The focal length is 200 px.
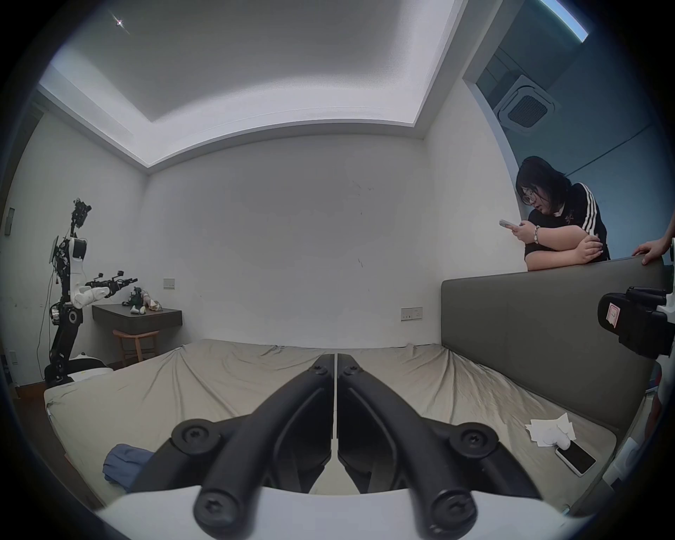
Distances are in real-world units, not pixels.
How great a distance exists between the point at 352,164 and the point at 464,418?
182.9 cm

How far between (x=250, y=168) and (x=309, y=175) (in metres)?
0.579

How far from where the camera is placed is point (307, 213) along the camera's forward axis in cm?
153.1

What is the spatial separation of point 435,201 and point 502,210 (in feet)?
2.680

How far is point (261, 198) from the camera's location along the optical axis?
1546 mm

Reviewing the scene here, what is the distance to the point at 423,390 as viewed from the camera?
0.738 metres

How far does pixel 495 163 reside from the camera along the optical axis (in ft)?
2.472

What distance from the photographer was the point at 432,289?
1.475 m

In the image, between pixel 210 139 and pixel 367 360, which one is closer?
pixel 367 360

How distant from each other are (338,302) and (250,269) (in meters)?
0.748

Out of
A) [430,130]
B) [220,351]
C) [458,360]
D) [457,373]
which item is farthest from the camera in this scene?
[430,130]

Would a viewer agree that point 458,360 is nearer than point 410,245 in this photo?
Yes

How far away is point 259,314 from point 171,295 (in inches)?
39.40

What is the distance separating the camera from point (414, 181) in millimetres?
1549

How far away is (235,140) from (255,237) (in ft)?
3.457

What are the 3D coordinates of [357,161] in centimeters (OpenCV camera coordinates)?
(16.7, -95.5, 156.8)

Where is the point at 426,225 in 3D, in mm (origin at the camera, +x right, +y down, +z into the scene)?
(728, -376, 1516)

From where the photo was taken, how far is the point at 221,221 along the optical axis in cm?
153.4

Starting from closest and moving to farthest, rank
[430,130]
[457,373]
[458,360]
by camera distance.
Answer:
1. [457,373]
2. [458,360]
3. [430,130]

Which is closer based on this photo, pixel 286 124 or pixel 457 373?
pixel 457 373

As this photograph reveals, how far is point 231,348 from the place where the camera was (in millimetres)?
1299

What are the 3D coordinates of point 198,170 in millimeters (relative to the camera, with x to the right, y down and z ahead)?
(-1457, -1052, 1584)

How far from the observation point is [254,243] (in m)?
1.515
